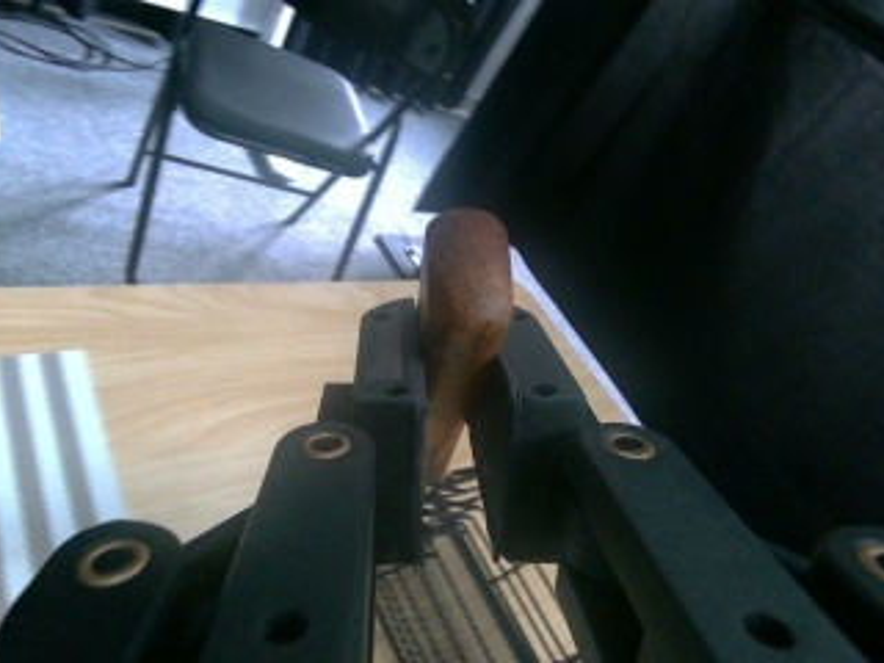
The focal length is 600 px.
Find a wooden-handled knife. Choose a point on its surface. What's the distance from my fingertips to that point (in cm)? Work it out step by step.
Where the fingertips would meet: pixel (437, 371), depth ≈ 11.4 cm
Wooden-handled knife: pixel (465, 272), depth ≈ 8.5 cm
Forward = object depth − fingertip depth = 8.5 − 11.4 = -2.9 cm
Right of the fingertips ≈ 0.2 cm
Down from the fingertips ≈ -1.6 cm
Total distance = √(forward² + right² + down²) = √((-2.9)² + 0.2² + (-1.6)²) = 3.3 cm
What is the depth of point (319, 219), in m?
1.702
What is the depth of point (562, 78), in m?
1.401
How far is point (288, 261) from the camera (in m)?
1.520
